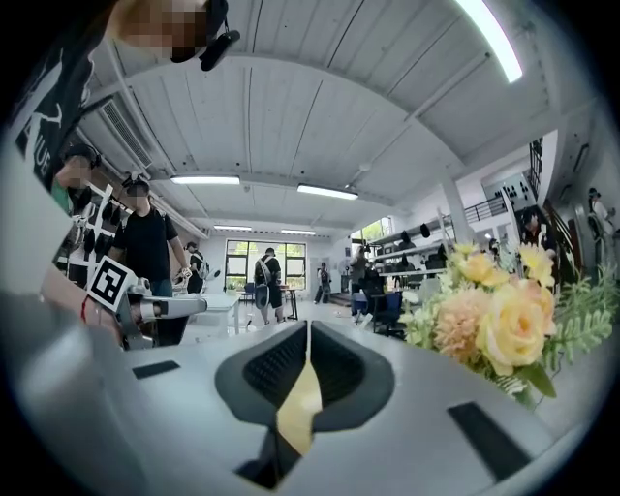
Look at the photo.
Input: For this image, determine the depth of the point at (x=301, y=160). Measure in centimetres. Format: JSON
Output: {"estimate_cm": 228.9}
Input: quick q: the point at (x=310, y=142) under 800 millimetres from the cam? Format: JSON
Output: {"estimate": false}
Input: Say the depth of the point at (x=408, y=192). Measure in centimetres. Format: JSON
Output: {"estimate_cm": 310.6}
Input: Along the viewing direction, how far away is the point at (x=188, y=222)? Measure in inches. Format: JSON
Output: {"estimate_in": 141.4}
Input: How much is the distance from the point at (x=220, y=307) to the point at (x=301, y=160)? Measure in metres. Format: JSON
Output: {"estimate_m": 2.443}
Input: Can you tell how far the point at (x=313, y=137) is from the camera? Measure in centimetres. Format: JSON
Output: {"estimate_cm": 182.5}
